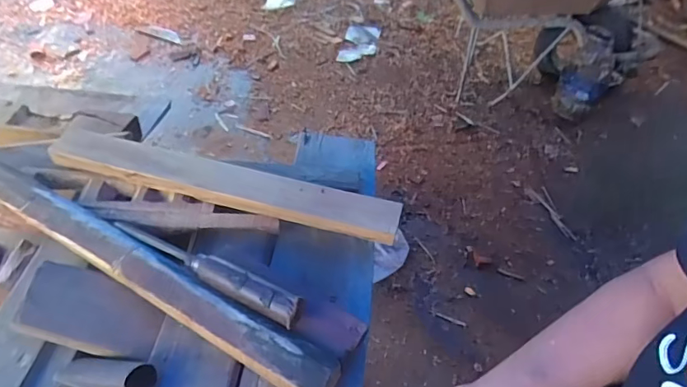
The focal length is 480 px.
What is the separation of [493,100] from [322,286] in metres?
1.588

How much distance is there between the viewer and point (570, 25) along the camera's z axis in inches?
69.58

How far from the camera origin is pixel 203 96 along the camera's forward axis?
1936mm

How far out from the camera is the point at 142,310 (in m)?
0.515

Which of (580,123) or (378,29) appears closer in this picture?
(580,123)

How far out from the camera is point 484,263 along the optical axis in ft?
4.545

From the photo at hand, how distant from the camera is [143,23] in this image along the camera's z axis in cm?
236.2

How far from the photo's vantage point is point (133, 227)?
0.551m

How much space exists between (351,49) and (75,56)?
48.59 inches

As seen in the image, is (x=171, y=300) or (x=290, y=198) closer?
(x=171, y=300)

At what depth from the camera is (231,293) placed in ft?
1.572

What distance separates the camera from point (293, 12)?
2407 millimetres

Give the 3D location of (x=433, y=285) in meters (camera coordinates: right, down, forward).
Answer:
(0.251, 0.255, 1.340)

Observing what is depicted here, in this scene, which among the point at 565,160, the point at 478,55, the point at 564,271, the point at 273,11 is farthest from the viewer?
the point at 273,11

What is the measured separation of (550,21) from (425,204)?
878 millimetres

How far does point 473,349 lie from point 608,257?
53.1 cm

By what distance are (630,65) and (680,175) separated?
496 mm

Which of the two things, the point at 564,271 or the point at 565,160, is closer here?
the point at 564,271

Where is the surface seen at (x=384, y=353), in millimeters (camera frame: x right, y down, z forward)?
(101, 396, 1192)

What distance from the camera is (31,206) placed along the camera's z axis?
0.555 meters

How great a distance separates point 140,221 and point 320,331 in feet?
0.834

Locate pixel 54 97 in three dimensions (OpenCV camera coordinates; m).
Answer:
(-0.503, -0.167, 0.839)

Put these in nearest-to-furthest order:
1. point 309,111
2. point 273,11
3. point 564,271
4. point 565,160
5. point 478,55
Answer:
point 564,271 → point 565,160 → point 309,111 → point 478,55 → point 273,11
